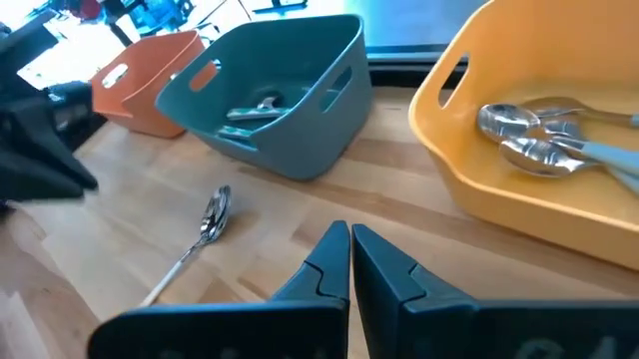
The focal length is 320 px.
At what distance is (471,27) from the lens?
0.668ft

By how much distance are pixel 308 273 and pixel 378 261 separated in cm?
1.7

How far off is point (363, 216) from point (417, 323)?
190 millimetres

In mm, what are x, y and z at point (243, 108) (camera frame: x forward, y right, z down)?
(398, -102, -88)

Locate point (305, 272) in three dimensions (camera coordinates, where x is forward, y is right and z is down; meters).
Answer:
(0.069, -0.004, 0.020)

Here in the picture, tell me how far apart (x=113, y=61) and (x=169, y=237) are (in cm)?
36.7

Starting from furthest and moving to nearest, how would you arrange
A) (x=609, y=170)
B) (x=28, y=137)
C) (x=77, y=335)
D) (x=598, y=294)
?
(x=77, y=335) → (x=28, y=137) → (x=609, y=170) → (x=598, y=294)

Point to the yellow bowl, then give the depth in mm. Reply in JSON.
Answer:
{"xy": [499, 172], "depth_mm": 217}

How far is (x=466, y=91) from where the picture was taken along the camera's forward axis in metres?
0.216

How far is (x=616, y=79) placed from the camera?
0.207m

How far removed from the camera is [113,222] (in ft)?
1.214

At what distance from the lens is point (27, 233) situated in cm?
43.4

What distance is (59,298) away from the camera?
32.2 cm

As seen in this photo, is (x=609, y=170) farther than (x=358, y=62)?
No

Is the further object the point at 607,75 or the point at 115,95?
the point at 115,95

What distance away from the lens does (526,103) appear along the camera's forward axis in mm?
234

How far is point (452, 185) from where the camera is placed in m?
0.184

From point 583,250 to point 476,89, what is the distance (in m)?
0.119
